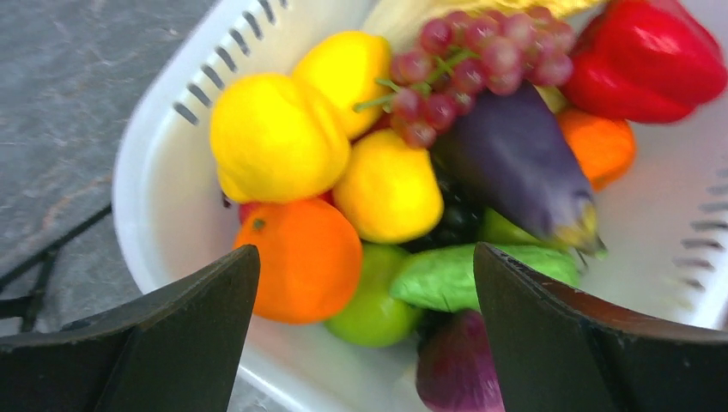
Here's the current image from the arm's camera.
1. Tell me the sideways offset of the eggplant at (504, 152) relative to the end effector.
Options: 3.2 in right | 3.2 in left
3.2 in right
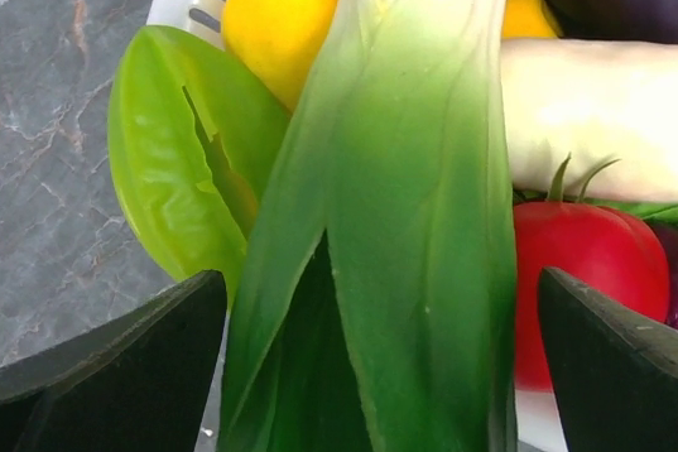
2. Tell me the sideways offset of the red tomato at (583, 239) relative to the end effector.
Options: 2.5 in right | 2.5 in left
2.5 in right
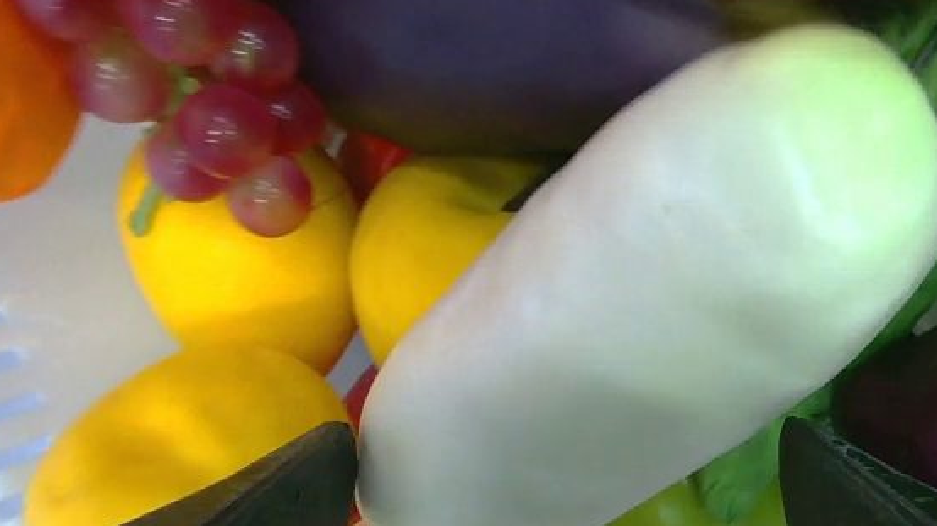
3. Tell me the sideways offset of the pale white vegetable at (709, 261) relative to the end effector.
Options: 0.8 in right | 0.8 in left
0.8 in right
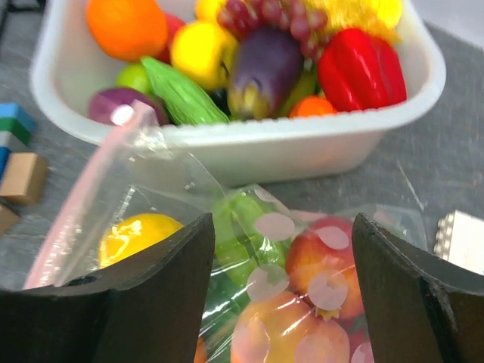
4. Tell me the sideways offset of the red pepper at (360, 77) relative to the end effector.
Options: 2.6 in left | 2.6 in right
2.6 in right
